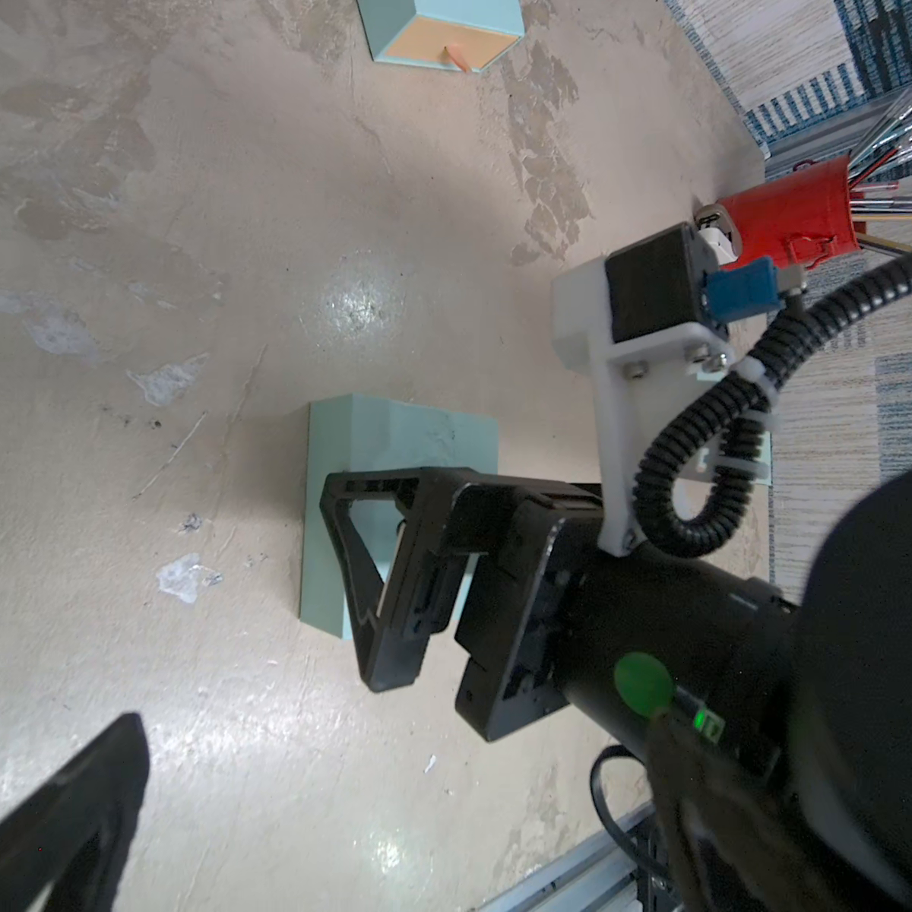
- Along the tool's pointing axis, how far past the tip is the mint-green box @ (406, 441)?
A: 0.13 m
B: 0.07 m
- A
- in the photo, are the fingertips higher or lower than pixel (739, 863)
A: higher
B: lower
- A
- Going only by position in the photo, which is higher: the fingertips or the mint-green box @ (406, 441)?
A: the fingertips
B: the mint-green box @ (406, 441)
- B
